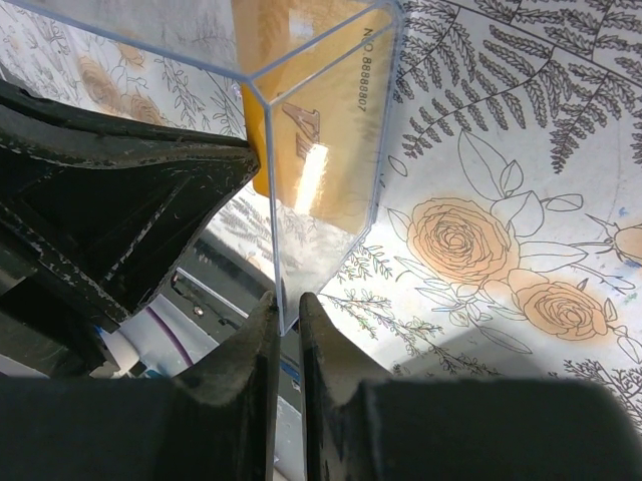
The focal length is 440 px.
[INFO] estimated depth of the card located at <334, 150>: 6.2 inches.
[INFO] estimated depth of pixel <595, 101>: 4.3 inches.
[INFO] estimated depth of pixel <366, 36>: 5.1 inches.
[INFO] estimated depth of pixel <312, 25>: 5.4 inches.
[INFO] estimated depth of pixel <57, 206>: 4.6 inches.
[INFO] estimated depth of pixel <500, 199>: 5.6 inches.
